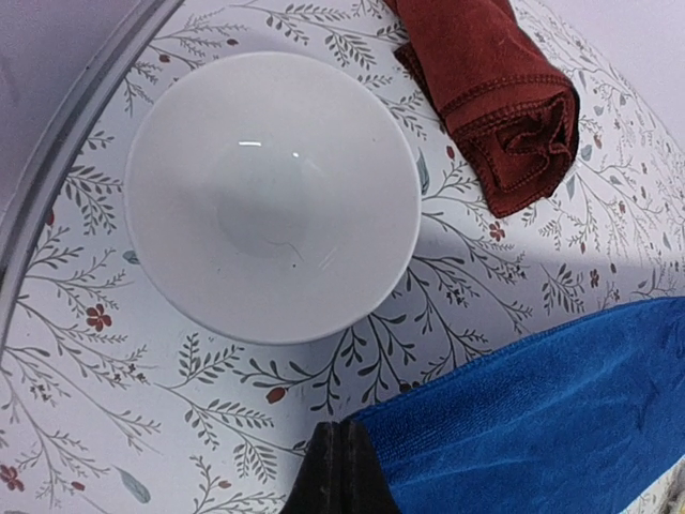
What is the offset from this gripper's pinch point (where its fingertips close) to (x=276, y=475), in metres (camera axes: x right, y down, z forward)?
(-0.035, 0.072, 0.080)

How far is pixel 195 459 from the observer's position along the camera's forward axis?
16.2 cm

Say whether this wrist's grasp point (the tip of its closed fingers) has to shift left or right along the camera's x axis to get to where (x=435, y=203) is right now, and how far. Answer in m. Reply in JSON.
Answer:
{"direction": "right", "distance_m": 0.061}

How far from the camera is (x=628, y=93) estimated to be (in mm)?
361

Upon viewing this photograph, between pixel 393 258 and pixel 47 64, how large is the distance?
0.807ft

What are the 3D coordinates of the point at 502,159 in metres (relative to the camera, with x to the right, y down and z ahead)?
(0.116, -0.066, 0.236)

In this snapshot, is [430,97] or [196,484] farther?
[430,97]

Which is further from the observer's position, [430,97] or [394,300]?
[430,97]

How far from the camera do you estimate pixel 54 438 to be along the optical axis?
13.8cm

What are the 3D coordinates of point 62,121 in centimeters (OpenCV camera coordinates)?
(-16.4, -7.7, 16.4)

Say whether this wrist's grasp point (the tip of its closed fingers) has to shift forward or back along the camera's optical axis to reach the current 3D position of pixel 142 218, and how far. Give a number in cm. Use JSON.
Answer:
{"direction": "forward", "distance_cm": 2.3}

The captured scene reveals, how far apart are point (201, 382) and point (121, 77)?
18.3cm

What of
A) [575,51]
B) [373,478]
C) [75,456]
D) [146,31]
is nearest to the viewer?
[373,478]

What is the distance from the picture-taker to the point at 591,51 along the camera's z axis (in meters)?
0.343

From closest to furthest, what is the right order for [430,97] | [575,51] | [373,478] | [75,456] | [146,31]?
1. [373,478]
2. [75,456]
3. [146,31]
4. [430,97]
5. [575,51]

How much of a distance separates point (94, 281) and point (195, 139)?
0.305 ft

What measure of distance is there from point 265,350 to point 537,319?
0.195 metres

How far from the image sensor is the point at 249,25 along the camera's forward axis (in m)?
0.206

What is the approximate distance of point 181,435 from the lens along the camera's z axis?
0.532 ft

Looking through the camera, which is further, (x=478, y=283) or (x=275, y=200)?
(x=478, y=283)

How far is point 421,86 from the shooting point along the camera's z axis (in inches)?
9.34

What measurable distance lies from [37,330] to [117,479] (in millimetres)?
91

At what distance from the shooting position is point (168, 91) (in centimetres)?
12.2

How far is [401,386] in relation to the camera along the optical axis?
20.3cm

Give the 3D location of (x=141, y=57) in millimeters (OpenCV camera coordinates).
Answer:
(-122, -121, 182)

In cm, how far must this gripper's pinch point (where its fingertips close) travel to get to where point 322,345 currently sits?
9.9

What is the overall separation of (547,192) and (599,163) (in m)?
0.130
